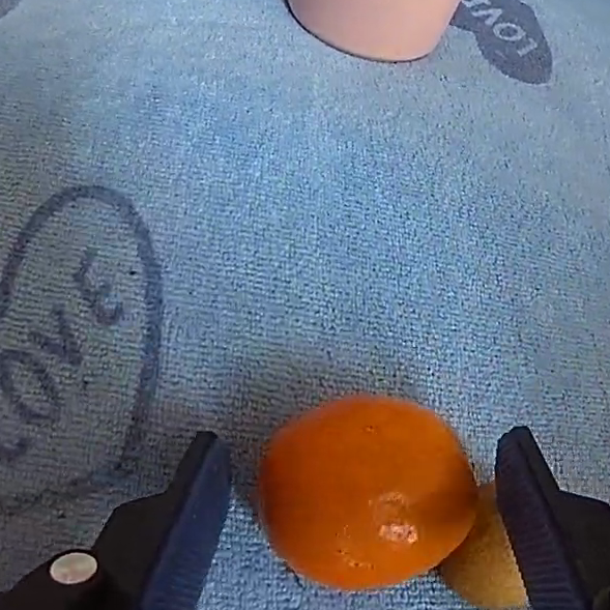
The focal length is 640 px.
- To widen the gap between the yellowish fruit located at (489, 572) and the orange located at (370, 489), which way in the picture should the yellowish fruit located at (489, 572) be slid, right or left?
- right
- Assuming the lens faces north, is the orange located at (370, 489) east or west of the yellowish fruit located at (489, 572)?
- west
